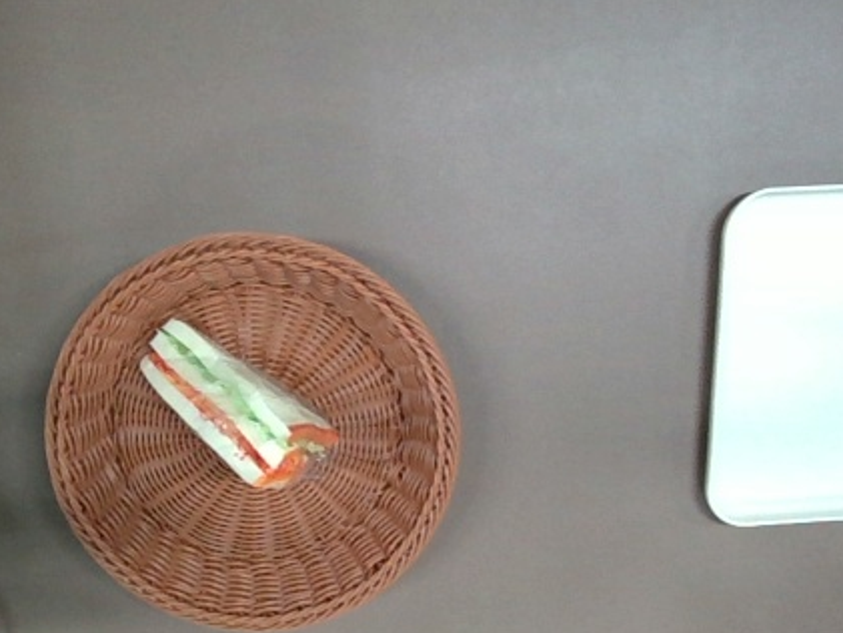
After a vertical flip of this frame, where would the wrapped sandwich appear: left or right?
=> Left.
For the slowest grab of the wrapped sandwich, should the gripper parked at the right or left edge of the picture be used?
=> Right.
